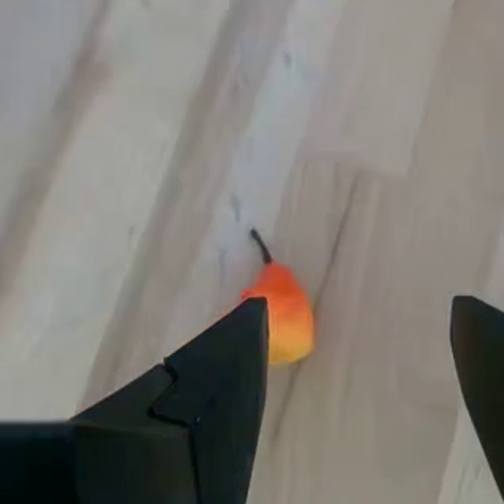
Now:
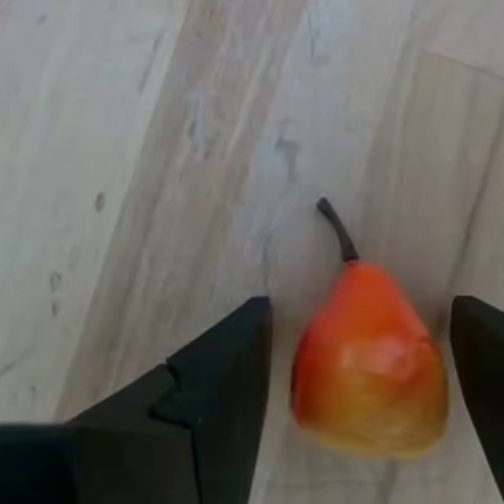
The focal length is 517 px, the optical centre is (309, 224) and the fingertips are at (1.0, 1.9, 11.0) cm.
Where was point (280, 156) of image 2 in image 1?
[231, 206]
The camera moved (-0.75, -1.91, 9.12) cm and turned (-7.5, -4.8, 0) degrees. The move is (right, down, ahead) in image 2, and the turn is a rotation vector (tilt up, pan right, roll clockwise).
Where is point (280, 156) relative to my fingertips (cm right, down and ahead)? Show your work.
In image 1: (231, 206)
Lens distortion: small
Without the rotation = (231, 206) rotated by (7.5, 4.8, 0) degrees = (274, 138)
Shift in y = 138 − 156 = -18 px
Pixels from centre = 138 − 224 = -86 px
Depth = (focal length × move down − pixels from centre × move ahead) ÷ shift = (517 × (-1.91) − (-86) × 9.12) ÷ (-18) = (-987.47 − (-784.32)) ÷ (-18) = -203.15 ÷ (-18) = 11.3 cm
Right of the camera = (x − centre x) × depth ÷ focal length = (280 − 309) × 11.3 ÷ 517 = -0.6 cm
Down from the camera = (y − centre y) × depth ÷ focal length = (156 − 224) × 11.3 ÷ 517 = -1.5 cm
Offset = (right, down, depth) − fingertips = (-0.6, -1.5, 11.3) − (1.0, 1.9, 11.0) = (-1.6, -3.4, 0.3) cm
Is that point where the fingertips would close? no
